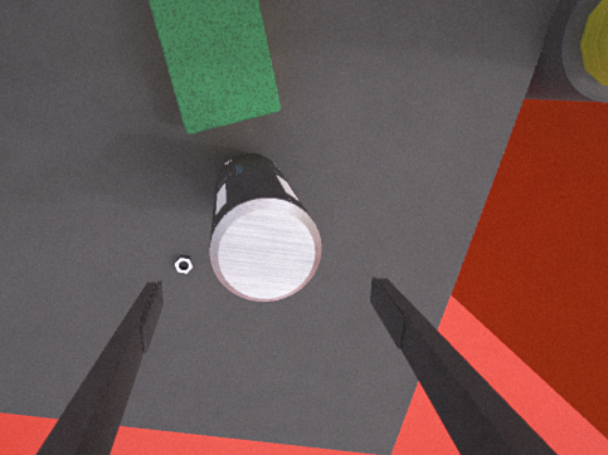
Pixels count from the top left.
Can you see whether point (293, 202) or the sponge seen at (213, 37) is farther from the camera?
I'd go with the sponge seen at (213, 37).
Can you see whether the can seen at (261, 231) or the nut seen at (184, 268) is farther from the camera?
I'd go with the nut.
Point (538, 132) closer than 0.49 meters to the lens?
Nope.
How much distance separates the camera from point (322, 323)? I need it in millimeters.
Looks like 362 millimeters.
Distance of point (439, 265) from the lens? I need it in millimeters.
Its depth is about 364 millimeters.
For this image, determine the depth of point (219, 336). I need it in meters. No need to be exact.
I'd estimate 0.35 meters.
